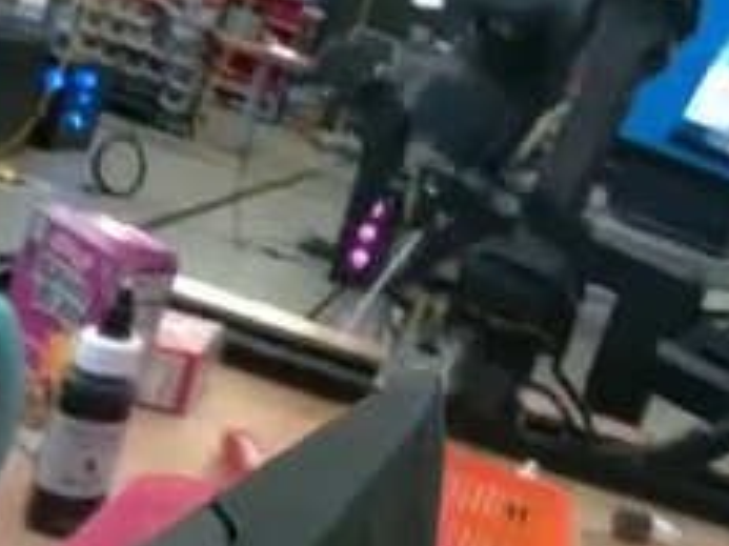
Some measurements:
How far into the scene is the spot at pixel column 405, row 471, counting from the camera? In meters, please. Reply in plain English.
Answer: The depth of the spot at pixel column 405, row 471 is 0.090 m.
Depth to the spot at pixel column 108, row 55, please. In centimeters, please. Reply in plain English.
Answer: The distance from the camera to the spot at pixel column 108, row 55 is 419.6 cm.
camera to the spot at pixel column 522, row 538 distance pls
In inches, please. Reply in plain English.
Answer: The distance from the camera to the spot at pixel column 522, row 538 is 19.2 in.
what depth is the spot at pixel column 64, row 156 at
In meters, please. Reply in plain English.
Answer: In this image, the depth of the spot at pixel column 64, row 156 is roughly 3.619 m.
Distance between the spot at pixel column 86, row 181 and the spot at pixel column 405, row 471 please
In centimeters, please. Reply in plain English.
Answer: The straight-line distance between the spot at pixel column 86, row 181 and the spot at pixel column 405, row 471 is 347.9 cm.
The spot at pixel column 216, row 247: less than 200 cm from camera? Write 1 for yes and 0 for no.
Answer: 0
